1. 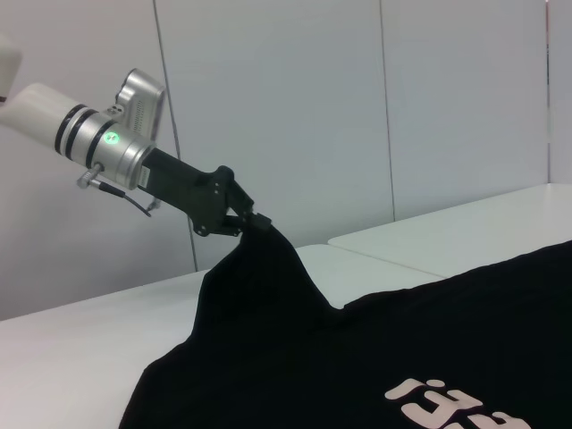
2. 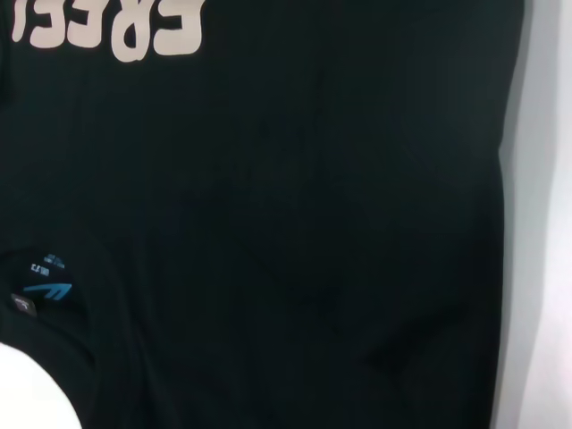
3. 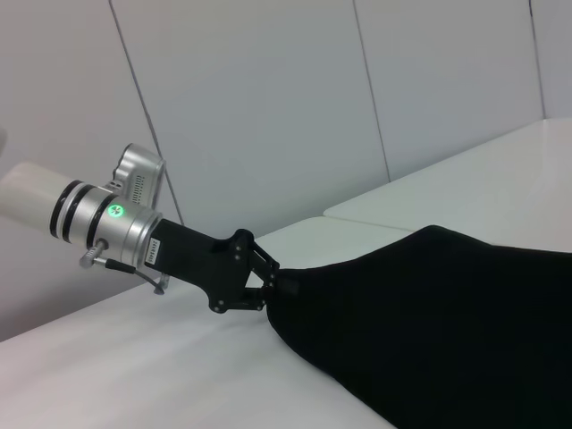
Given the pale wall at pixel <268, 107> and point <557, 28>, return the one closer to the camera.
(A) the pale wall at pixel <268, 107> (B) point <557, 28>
(A) the pale wall at pixel <268, 107>

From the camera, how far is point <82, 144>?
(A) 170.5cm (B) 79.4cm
(B) 79.4cm

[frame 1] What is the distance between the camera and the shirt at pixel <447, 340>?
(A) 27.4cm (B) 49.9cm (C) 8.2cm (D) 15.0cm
(B) 49.9cm

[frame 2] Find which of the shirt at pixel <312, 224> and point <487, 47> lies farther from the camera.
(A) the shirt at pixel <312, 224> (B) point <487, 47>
(A) the shirt at pixel <312, 224>

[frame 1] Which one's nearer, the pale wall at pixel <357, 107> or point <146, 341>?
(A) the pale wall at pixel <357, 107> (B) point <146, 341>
(B) point <146, 341>

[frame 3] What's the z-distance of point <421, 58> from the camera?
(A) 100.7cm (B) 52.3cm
(A) 100.7cm

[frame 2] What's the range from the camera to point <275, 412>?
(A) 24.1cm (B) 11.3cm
(A) 24.1cm

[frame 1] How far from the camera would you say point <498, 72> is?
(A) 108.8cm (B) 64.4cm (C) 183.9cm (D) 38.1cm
(A) 108.8cm

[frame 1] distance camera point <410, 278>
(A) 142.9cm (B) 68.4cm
(B) 68.4cm

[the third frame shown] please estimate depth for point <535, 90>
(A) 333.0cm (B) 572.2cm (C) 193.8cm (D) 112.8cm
(D) 112.8cm

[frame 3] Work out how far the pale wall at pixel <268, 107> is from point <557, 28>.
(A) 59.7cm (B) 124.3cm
(A) 59.7cm

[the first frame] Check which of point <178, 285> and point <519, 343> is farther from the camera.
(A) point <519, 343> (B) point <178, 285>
(B) point <178, 285>

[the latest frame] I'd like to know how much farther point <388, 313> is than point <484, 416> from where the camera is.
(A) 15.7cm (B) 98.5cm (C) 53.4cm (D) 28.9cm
(A) 15.7cm

